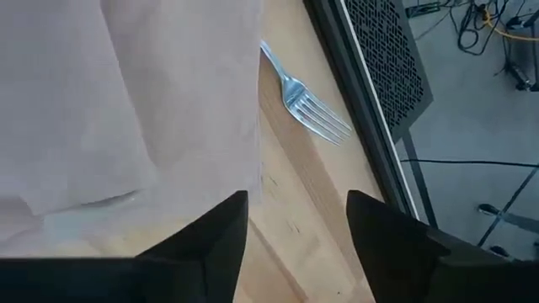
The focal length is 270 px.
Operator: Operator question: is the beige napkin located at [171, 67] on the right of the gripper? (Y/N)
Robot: N.
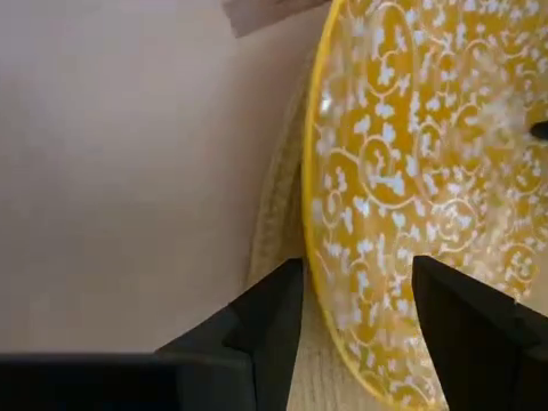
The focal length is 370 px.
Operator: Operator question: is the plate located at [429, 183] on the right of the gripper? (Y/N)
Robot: Y.
